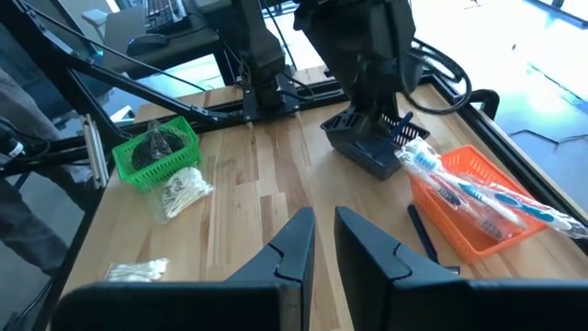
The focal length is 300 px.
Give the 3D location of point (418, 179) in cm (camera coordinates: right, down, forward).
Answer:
(17.0, 2.1, 42.8)

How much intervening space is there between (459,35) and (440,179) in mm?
2791

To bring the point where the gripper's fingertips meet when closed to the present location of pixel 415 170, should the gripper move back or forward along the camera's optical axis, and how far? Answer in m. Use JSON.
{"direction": "forward", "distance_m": 0.313}

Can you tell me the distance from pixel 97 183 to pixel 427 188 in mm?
628

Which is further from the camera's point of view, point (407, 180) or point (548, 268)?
point (407, 180)

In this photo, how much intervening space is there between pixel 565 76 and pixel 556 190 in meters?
2.217

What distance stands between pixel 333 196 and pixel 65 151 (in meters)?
0.649

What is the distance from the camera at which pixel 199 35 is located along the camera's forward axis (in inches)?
36.96

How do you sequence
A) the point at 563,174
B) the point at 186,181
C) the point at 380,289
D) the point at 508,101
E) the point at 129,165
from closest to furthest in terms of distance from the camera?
1. the point at 380,289
2. the point at 186,181
3. the point at 129,165
4. the point at 563,174
5. the point at 508,101

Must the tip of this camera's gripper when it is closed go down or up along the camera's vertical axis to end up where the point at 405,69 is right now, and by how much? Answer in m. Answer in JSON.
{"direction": "up", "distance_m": 0.132}

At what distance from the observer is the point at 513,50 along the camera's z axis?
233.2cm

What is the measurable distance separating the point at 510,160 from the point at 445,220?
19.2cm

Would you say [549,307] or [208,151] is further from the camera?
[208,151]

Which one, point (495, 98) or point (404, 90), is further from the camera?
point (495, 98)

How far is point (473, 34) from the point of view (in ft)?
8.536

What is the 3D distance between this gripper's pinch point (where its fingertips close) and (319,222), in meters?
0.369

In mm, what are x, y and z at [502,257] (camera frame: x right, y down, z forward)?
(266, 122, 388)

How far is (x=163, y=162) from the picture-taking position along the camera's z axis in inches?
21.90

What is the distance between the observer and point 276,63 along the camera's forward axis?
59.5cm

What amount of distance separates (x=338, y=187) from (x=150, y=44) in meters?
0.767

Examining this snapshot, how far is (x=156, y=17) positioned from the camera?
3.329 ft

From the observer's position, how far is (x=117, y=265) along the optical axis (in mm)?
470

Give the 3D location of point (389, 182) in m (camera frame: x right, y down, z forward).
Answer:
(0.150, 0.029, 0.503)

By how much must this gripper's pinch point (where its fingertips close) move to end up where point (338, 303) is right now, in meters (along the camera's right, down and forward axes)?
(0.039, 0.160, 0.273)

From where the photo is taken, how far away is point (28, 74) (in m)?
1.733

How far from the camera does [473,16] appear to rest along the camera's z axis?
2842 millimetres

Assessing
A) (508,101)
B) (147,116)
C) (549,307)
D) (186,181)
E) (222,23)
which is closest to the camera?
(549,307)
